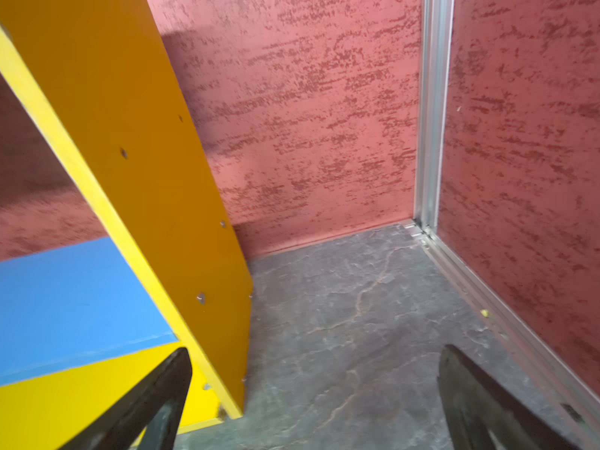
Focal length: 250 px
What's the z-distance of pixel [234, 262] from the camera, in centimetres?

Close to 37 cm.

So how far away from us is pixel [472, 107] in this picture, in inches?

Maybe 14 in.

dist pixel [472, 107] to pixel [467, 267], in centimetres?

~26 cm

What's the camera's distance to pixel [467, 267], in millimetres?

I'd estimate 448 mm.

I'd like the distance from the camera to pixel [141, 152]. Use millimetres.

Approximately 194 mm.

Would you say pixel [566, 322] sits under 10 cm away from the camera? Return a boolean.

False

